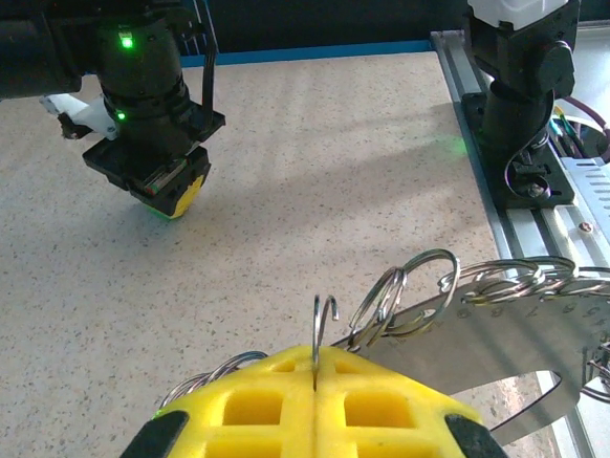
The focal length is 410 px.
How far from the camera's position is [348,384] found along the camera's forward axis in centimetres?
7.3

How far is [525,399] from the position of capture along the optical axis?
0.848 feet

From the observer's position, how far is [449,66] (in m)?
0.57

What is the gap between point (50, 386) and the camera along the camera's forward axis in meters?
0.30

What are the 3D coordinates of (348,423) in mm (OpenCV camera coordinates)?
(7, 33, 70)

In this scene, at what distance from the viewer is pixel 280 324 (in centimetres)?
31.7

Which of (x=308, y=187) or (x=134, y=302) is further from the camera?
(x=308, y=187)

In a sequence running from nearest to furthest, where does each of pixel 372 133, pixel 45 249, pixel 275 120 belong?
1. pixel 45 249
2. pixel 372 133
3. pixel 275 120

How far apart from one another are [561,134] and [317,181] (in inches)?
10.68

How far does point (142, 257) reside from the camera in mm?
384

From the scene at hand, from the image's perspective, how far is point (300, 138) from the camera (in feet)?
1.60

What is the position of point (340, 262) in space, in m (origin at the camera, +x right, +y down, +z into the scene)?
(0.030, 0.029, 0.352)

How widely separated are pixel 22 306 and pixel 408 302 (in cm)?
33.1

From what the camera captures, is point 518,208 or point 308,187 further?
point 308,187

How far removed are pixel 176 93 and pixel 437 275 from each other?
246 mm

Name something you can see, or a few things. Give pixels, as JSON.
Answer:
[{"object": "keyring", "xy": [415, 288]}]

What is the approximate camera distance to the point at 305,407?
0.07 meters

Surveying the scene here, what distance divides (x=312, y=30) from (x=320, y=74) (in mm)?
127
